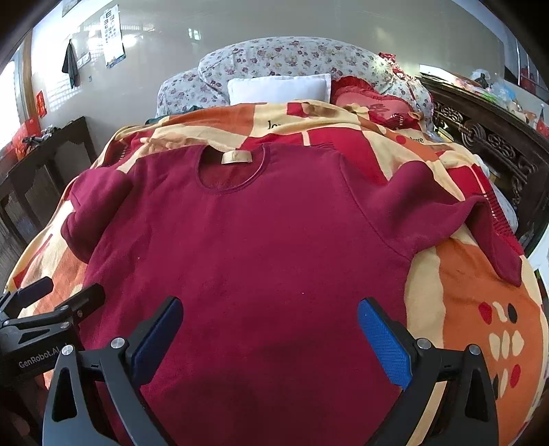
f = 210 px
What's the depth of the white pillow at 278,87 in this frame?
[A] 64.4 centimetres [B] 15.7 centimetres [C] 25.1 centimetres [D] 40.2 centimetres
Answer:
A
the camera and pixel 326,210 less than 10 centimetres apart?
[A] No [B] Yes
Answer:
A
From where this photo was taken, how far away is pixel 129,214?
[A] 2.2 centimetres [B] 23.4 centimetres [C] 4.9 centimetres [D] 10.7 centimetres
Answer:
B
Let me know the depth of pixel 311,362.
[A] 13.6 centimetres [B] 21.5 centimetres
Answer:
A
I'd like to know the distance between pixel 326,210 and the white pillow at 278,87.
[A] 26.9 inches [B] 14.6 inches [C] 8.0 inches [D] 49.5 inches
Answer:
A
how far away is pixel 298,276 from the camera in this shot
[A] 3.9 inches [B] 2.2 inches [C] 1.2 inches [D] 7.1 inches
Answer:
D
